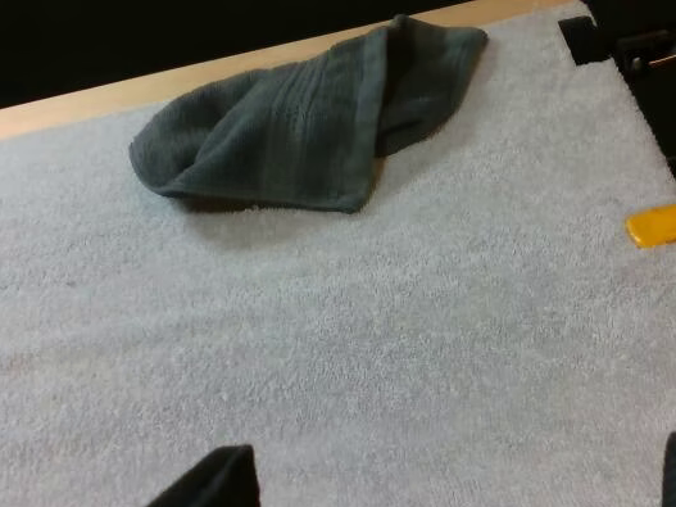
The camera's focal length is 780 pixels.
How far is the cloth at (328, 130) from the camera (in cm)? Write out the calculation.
Physical span ≈ 23.5 cm
Endpoints: (157, 192), (469, 80)
Span in the image = √((469 - 157)² + (192 - 80)²) = 331 px
Distance from the camera = focal length · physical span / span in the image = 780 · 23.5 / 331 = 55.4 cm
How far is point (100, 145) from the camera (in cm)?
61.4
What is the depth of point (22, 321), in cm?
48.2
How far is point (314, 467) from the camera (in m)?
0.367
